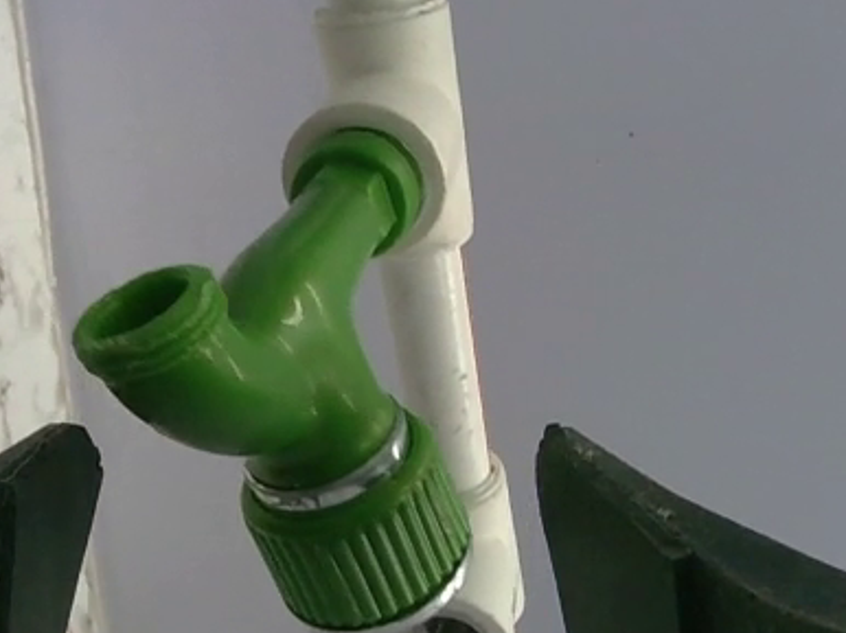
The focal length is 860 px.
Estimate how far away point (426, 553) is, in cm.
14.8
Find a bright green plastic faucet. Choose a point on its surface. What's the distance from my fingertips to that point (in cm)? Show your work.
Where the fingertips would meet: pixel (306, 425), depth ≈ 14.9 cm
Bright green plastic faucet: pixel (248, 366), depth ≈ 11.9 cm
Forward = object depth − fingertip depth = 11.9 − 14.9 = -3.0 cm
Right of the fingertips ≈ -0.7 cm
Down from the fingertips ≈ -1.2 cm
Total distance = √(forward² + right² + down²) = √((-3.0)² + (-0.7)² + (-1.2)²) = 3.3 cm
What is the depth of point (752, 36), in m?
0.610
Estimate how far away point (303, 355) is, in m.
0.134
